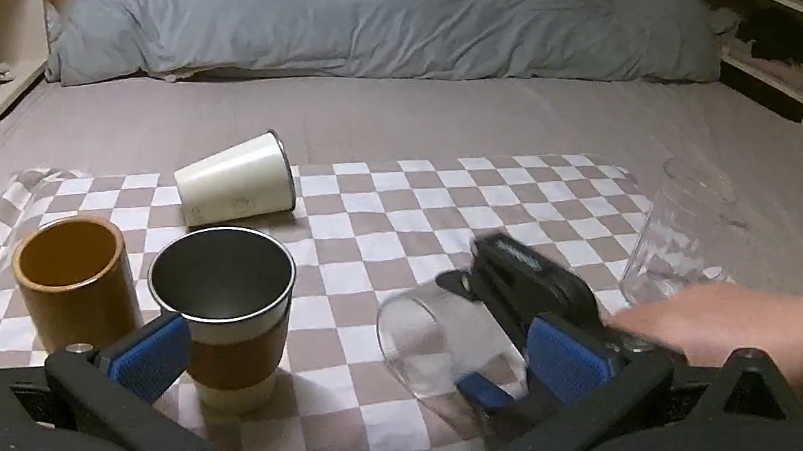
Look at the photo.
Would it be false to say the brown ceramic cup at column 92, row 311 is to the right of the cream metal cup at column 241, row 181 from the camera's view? Yes.
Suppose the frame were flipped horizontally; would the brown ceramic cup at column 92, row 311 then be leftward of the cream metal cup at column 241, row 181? No.
